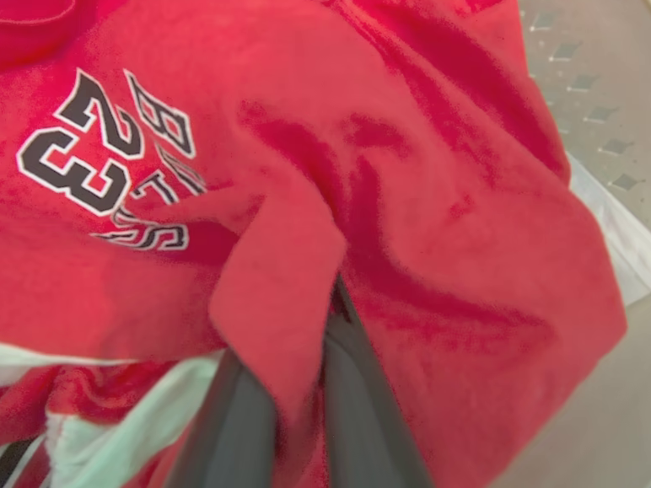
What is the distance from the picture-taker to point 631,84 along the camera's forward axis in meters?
0.289

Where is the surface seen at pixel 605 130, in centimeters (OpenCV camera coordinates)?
(18.8, -7.7, 28.6)

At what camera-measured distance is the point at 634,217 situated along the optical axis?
0.980 ft

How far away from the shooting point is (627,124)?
0.953 feet

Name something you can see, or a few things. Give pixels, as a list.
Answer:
- red jersey (406, 160)

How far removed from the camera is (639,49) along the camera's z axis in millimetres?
288

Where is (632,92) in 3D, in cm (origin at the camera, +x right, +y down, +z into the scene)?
(21.0, -10.4, 28.9)

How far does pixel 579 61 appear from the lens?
0.906 ft

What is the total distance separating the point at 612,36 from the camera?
28.1 centimetres

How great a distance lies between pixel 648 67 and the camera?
0.955 ft

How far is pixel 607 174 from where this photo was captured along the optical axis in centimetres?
29.1
